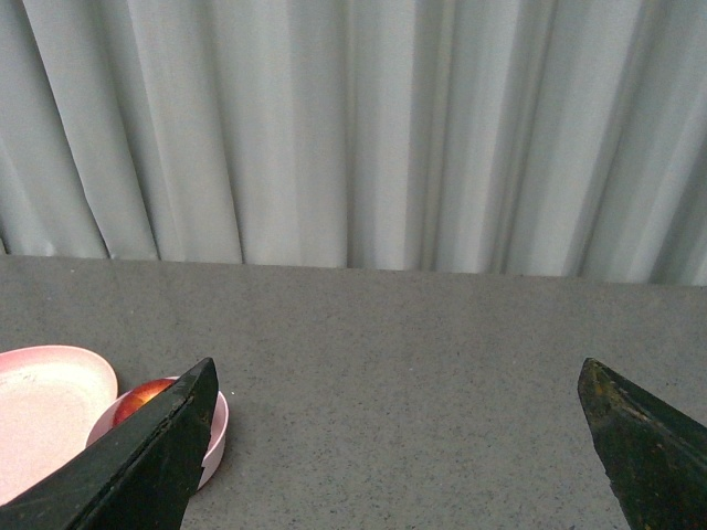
Q1. the camera and pixel <128, 183> more than 65 inches apart?
a. Yes b. No
A1. b

Q2. Range to pixel <482, 491>?
a. 22.5 inches b. 15.1 inches
A2. b

Q3. how far away is pixel <214, 329> from the camera in this shot
a. 33.7 inches b. 22.9 inches c. 49.8 inches d. 73.4 inches
A3. b

Q4. What's the distance to pixel <88, 399> from the camera position?
a. 9.9 inches b. 66.9 inches c. 35.3 inches d. 18.7 inches
A4. d

Q5. Camera distance of pixel <265, 33>?
a. 21.6 inches b. 12.5 inches c. 64.7 inches d. 37.3 inches
A5. a

Q6. How much distance separates the camera from pixel <17, 275>?
a. 44.9 inches b. 27.7 inches c. 17.0 inches
A6. b

Q7. Work out how far pixel <219, 102> is from the camera's viewpoint.
a. 24.0 inches b. 40.5 inches
A7. a

